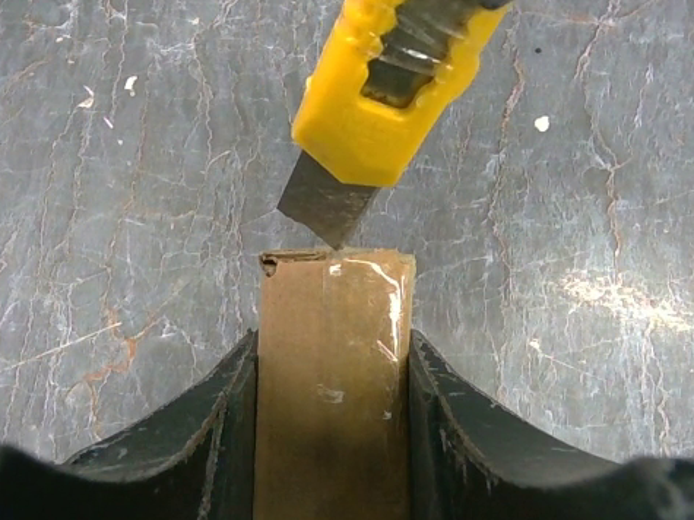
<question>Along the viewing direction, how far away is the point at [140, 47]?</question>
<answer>Looks like 0.296 m.</answer>
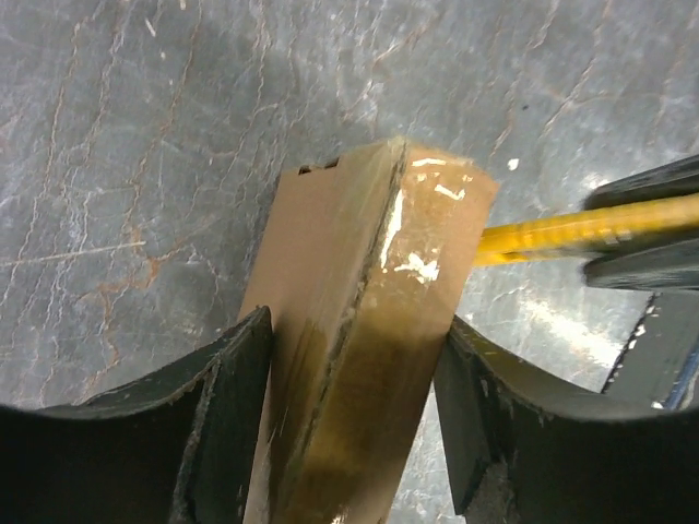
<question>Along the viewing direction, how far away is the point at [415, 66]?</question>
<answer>Looks like 0.241 m.</answer>
